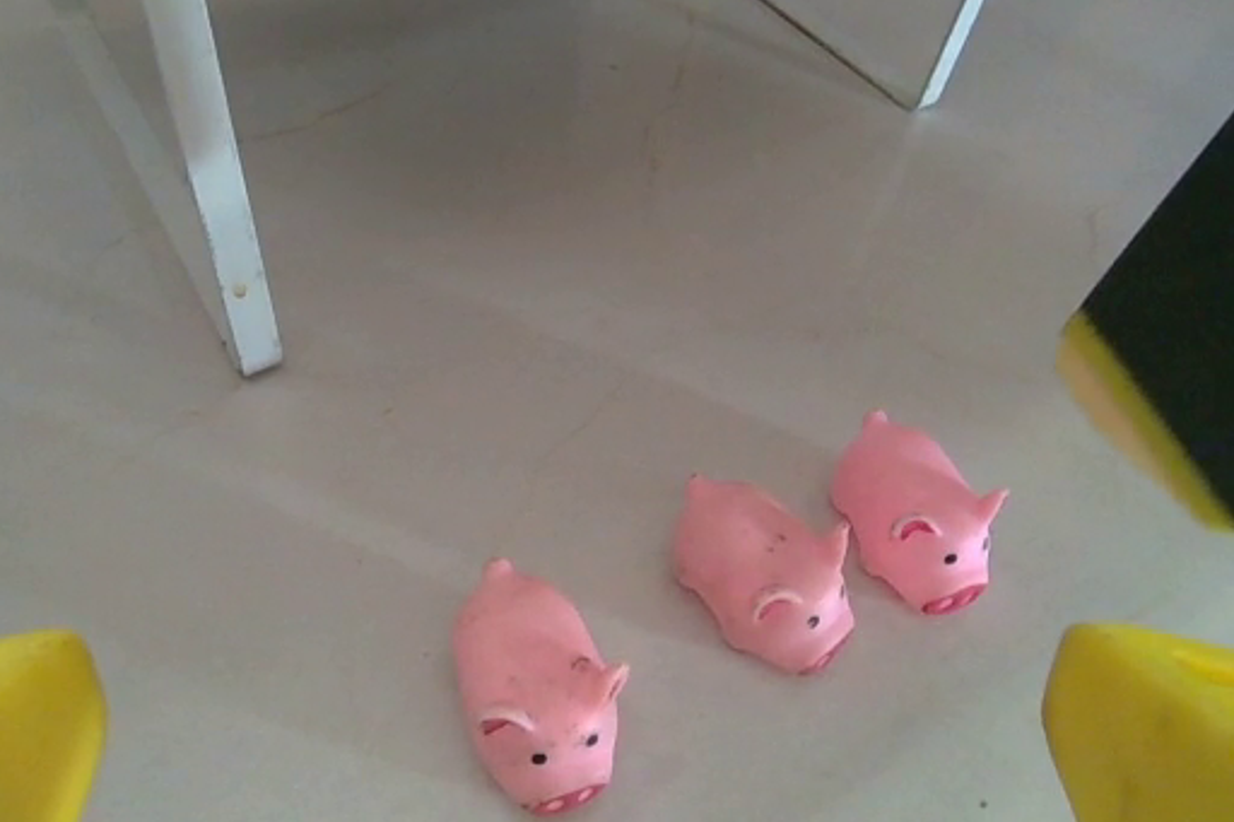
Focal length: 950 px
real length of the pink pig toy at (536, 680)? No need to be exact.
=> approximately 0.05 metres
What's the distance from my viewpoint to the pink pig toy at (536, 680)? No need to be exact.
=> approximately 0.19 metres
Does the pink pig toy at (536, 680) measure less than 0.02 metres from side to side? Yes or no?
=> no
